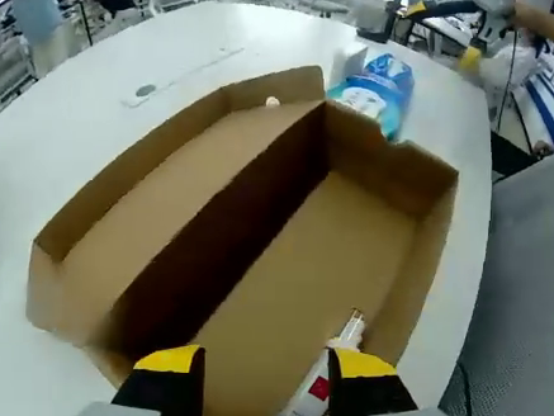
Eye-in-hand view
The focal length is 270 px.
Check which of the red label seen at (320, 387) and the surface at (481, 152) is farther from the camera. The surface at (481, 152).
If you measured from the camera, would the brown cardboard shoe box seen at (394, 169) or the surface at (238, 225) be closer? The surface at (238, 225).
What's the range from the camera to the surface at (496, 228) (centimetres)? About 30.4 centimetres.
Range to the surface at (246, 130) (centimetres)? About 25.8 centimetres.
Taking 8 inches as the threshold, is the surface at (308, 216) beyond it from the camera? Yes.
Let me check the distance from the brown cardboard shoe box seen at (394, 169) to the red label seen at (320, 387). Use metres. About 0.213 metres.
